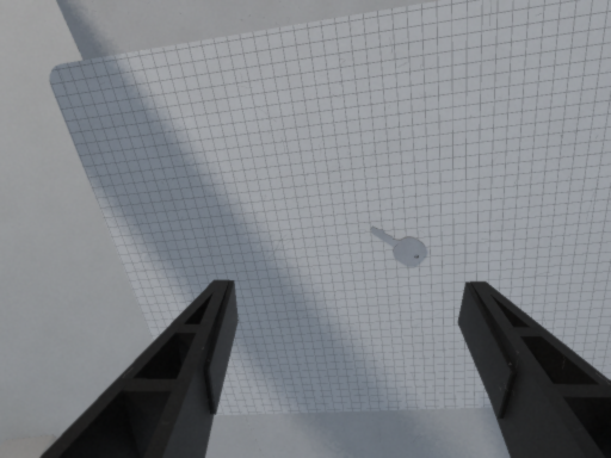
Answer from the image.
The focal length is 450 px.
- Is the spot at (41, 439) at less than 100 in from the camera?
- yes
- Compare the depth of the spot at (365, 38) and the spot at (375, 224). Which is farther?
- the spot at (375, 224)
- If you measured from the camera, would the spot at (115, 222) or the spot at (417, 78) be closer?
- the spot at (417, 78)
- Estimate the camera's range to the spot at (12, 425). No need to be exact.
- approx. 64 in
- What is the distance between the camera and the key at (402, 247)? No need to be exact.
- approx. 15 in
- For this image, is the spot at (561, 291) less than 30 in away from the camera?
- yes
